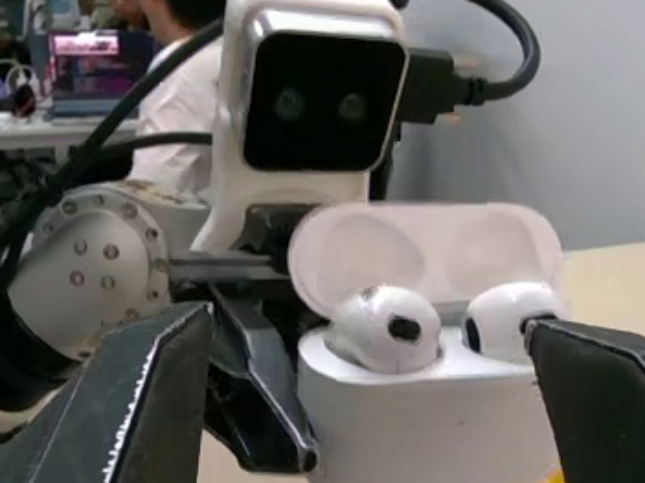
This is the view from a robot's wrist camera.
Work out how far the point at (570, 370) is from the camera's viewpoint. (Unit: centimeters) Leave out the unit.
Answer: 9.3
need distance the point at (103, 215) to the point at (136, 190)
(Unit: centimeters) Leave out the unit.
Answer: 1.5
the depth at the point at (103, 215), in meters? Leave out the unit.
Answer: 0.262
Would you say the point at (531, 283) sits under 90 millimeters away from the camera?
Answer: no
